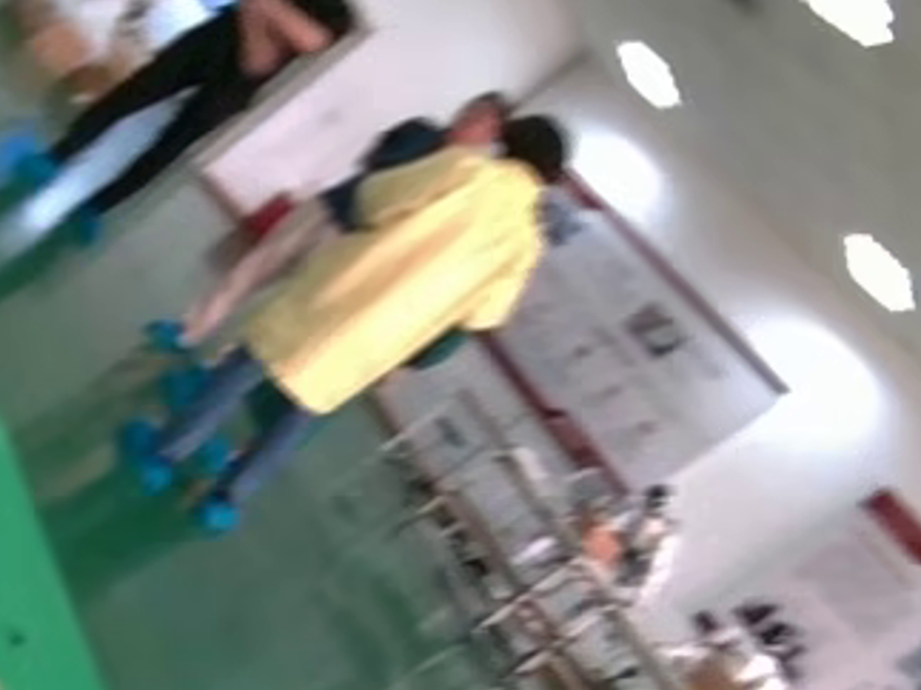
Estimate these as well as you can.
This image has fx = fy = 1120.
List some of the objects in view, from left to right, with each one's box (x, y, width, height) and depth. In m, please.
- white poster board: [388, 185, 396, 303]; 6.226 m
- ceiling light: [616, 43, 65, 65]; 6.477 m
- ceiling light: [844, 234, 71, 80]; 5.468 m

